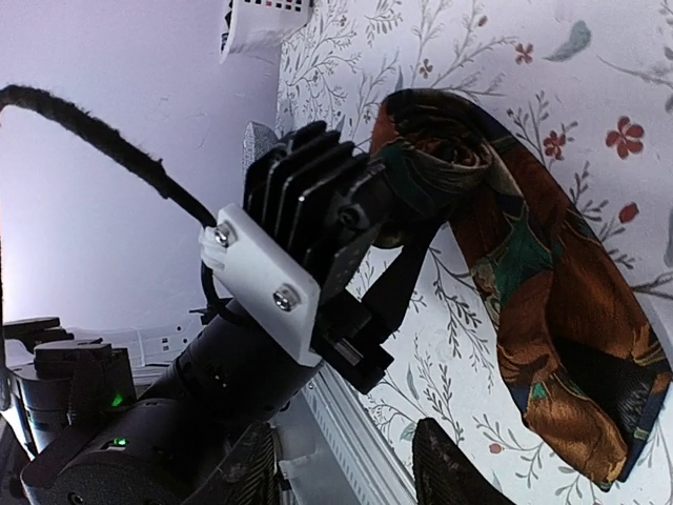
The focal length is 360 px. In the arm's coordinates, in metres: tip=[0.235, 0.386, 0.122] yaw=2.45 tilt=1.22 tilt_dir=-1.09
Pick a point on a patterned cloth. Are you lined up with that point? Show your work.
Patterned cloth: at (585, 368)
Where the gripper would land if it went straight down: (529, 372)
Offset right in the image ≈ 0.015 m
Offset up in the image ≈ -0.001 m
Image right, in the arm's axes = (cos(yaw), sin(yaw)) = (cos(2.45), sin(2.45)) = (-0.770, 0.638)
Image up, in the arm's axes = (-sin(yaw), cos(yaw)) = (-0.638, -0.770)
Move = offset right * image right + offset up * image up = 0.015 * (-0.770, 0.638) + (-0.001) * (-0.638, -0.770) = (-0.011, 0.010) m
New position = tip + move = (0.235, 0.386) + (-0.011, 0.010) = (0.224, 0.396) m
Length of the move = sqrt((-0.011)^2 + 0.010^2) = 0.015 m
Lined up (within 0.02 m)? 0.015 < 0.02, so yes
